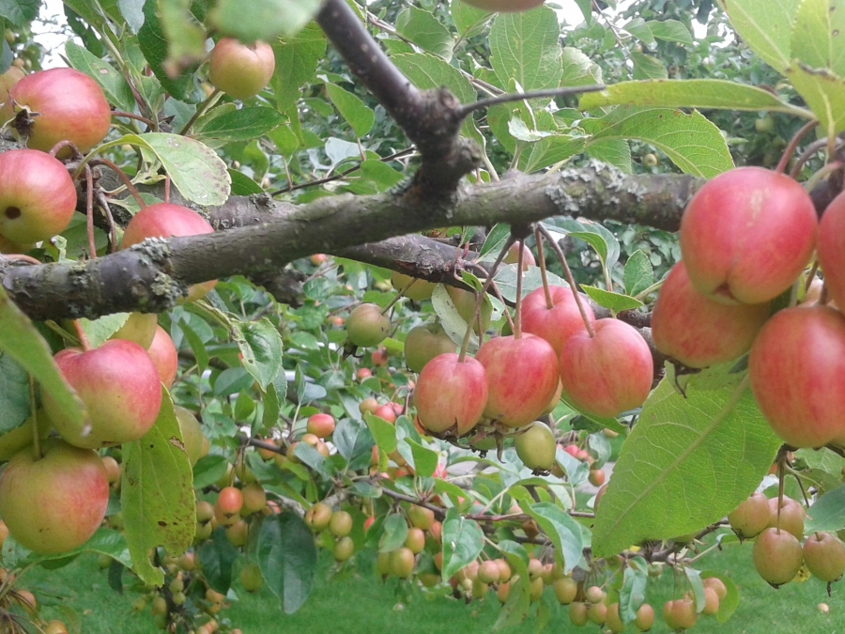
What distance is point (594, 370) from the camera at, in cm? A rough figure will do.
Approximately 32 centimetres
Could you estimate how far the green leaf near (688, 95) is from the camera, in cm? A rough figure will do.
Approximately 23 centimetres
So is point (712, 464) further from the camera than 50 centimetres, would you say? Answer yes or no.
No
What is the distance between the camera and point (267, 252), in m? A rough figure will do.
Approximately 0.25 metres
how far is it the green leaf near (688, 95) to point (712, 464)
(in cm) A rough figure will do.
Approximately 13 centimetres
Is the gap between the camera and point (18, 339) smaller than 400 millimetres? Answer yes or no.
Yes
